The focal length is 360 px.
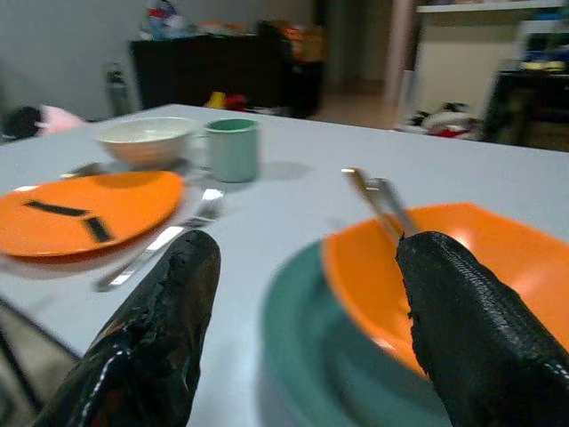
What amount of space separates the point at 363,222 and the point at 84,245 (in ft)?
0.889

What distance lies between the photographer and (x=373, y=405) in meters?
0.203

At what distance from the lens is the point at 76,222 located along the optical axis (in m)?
0.405

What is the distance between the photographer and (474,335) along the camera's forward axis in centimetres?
6.5

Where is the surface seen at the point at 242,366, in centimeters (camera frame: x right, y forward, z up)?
(-2.7, 23.1, -9.9)

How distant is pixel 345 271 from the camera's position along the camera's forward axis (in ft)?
0.784

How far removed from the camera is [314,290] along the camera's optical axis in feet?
0.871

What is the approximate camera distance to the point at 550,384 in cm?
5.4

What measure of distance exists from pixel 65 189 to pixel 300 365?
414 millimetres

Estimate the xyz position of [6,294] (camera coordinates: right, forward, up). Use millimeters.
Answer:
(-239, 309, -71)

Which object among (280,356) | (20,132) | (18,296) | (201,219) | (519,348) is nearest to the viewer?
(519,348)

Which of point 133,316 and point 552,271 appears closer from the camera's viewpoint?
point 133,316

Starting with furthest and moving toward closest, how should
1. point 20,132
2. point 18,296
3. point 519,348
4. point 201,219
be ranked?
point 20,132, point 201,219, point 18,296, point 519,348

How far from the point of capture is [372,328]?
182 millimetres

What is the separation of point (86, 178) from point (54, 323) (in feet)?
0.915

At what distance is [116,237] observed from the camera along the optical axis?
368mm

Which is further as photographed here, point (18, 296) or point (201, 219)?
point (201, 219)

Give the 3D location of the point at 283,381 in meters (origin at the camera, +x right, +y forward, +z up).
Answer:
(-0.001, 0.194, -0.091)

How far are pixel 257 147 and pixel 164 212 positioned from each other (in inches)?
6.57

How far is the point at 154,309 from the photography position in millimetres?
64

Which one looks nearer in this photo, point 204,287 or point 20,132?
point 204,287

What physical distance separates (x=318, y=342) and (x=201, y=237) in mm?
165

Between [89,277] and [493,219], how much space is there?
1.112ft
